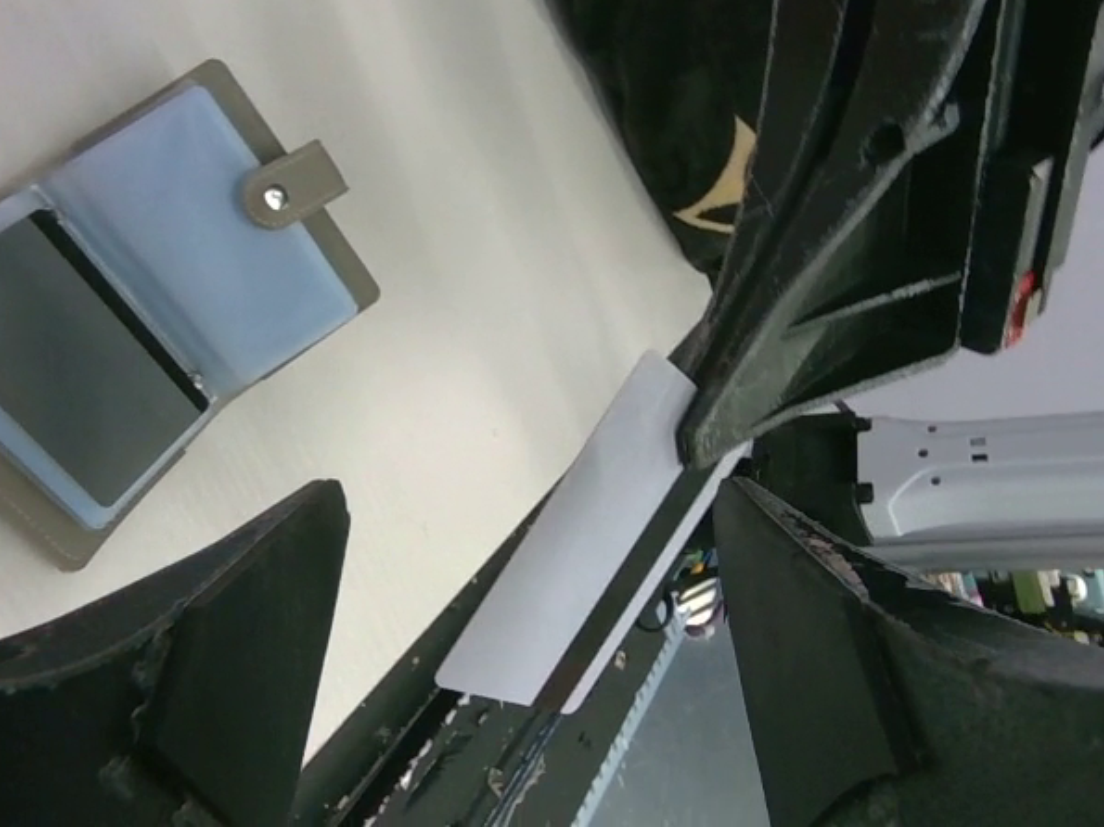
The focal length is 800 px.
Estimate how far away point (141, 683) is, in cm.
7.1
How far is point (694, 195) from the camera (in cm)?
62.8
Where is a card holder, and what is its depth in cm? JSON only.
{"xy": [58, 334], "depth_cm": 25.4}
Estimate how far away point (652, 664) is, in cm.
54.6
